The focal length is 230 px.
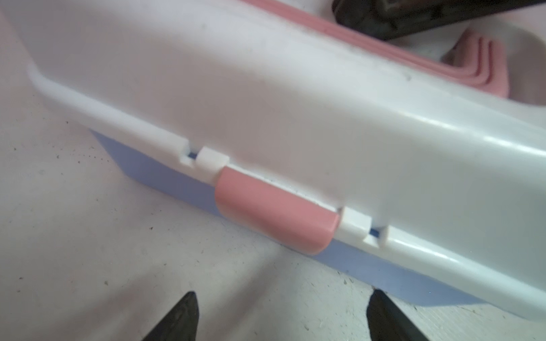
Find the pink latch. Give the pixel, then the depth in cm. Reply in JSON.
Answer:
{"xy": [275, 216], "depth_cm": 8.1}

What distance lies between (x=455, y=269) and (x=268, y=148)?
0.08 m

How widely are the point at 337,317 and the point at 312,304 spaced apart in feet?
0.06

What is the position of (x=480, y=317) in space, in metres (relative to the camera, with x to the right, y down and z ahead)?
(0.146, 0.097, 0.150)

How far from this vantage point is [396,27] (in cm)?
8.0

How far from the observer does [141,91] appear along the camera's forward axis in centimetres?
7.9

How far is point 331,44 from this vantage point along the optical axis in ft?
0.21

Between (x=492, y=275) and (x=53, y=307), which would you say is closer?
(x=492, y=275)

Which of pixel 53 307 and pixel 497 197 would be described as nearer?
pixel 497 197

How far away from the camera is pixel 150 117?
0.284 ft

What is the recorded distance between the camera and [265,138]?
7.4 cm

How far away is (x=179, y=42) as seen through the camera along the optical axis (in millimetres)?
63

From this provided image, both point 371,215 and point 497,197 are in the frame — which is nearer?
point 497,197

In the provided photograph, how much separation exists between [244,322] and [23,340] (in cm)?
11.2

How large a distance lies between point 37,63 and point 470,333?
26.6cm

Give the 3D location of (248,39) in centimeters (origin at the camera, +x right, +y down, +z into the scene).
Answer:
(-0.6, -3.2, 6.1)

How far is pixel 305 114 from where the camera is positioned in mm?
64

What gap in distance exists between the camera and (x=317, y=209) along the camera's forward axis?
8.1 centimetres
